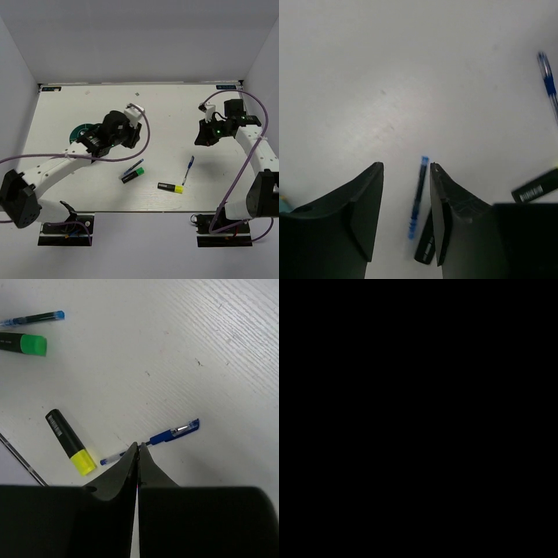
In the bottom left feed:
[INFO] viewer distance to pixel (x=221, y=319): 23.9 centimetres.
[INFO] camera-to-blue pen @ (x=171, y=433) distance: 27.4 centimetres.
[INFO] distance from camera to pixel (x=19, y=525): 3.1 centimetres.
[INFO] sensor-to-yellow highlighter @ (x=70, y=441) distance: 32.6 centimetres.
